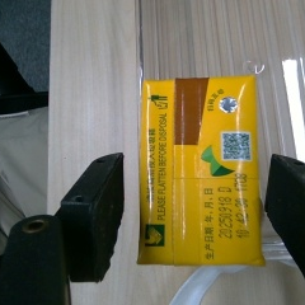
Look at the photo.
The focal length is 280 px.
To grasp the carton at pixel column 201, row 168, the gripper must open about 4 cm.
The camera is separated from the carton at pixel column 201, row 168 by 9 cm.
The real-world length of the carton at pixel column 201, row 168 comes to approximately 6 cm.
